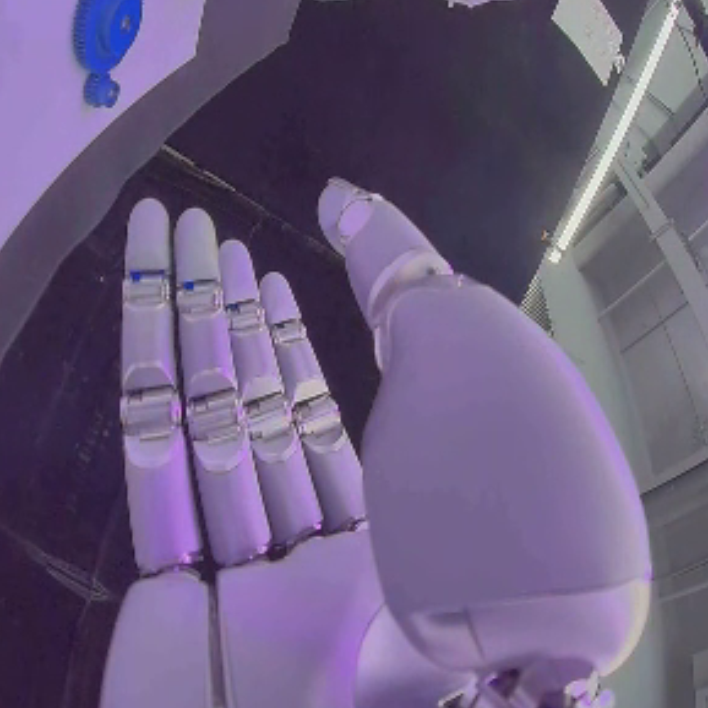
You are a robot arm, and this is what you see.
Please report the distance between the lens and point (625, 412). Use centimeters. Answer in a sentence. The range from the camera to point (625, 412) is 196.8 cm.
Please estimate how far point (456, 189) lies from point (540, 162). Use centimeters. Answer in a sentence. Between point (456, 189) and point (540, 162), the distance is 31.0 cm.
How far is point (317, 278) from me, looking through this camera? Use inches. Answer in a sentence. The z-distance from the camera to point (317, 278) is 36.5 in.
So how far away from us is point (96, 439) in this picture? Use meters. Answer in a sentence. Point (96, 439) is at a depth of 0.576 m.
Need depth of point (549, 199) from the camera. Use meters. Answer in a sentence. Measured from the camera, point (549, 199) is 0.939 m away.
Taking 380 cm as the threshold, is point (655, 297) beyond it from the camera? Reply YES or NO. NO
